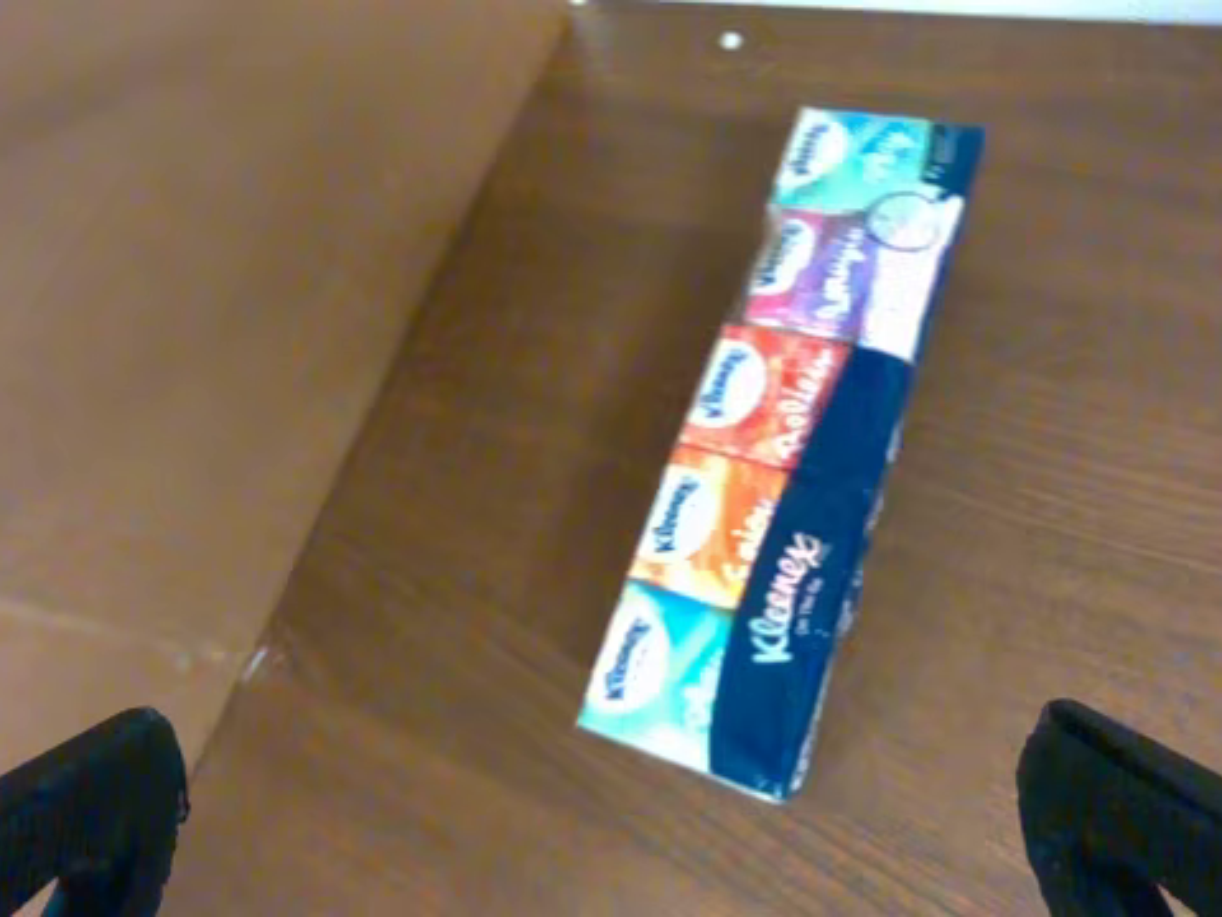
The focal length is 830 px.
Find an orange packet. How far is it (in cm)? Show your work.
Position in the image: (716, 497)
Endpoints: (683, 595), (731, 460)
Size in the image = sqrt((731 - 683)**2 + (595 - 460)**2) = 143 px
Real size ~ 5.1 cm
Depth = focal length * real size / size in the image = 830 * 5.1 / 143 = 29.6 cm
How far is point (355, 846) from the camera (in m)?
0.351
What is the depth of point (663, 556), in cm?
29.3
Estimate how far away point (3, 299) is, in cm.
27.1
